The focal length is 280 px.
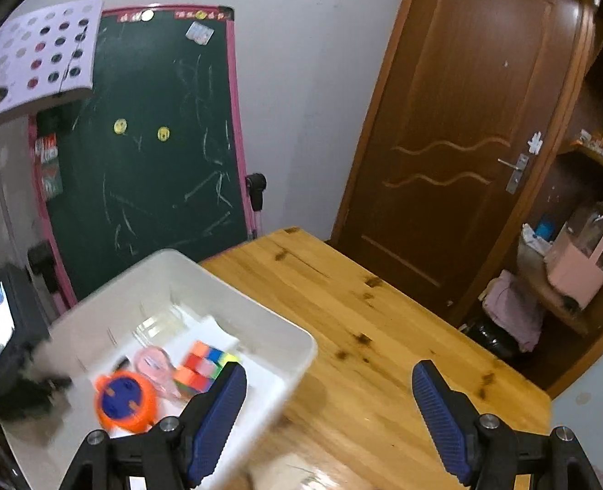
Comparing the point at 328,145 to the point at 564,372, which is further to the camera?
the point at 328,145

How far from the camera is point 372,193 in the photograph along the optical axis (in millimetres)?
1481

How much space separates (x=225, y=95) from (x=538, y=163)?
1.163 metres

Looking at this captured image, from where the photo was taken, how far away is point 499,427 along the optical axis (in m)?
0.054

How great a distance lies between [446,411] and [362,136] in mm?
1489

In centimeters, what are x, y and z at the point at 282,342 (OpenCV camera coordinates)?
(-2.2, 10.5, 29.4)

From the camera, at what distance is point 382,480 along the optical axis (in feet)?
0.701

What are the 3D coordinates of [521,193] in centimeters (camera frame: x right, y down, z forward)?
(91.5, -26.4, 91.7)

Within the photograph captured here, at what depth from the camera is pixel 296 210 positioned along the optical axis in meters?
1.361

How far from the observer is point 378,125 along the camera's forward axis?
1.336 meters

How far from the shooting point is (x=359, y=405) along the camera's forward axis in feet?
0.972

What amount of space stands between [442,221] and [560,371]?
0.897m

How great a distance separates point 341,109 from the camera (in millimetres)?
1194

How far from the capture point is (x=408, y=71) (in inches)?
43.98

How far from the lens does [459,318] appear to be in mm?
1271

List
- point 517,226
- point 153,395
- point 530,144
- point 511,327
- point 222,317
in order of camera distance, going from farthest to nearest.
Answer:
point 517,226 → point 530,144 → point 511,327 → point 222,317 → point 153,395

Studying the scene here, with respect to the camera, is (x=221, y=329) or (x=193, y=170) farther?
(x=193, y=170)

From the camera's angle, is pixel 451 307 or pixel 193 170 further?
pixel 451 307

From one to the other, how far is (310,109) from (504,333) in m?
1.146

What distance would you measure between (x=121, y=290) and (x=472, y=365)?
0.530m

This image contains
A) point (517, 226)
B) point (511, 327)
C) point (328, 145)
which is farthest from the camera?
point (328, 145)

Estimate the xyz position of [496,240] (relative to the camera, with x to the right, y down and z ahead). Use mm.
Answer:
(874, -53, 1058)

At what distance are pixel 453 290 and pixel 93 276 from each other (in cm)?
147.9
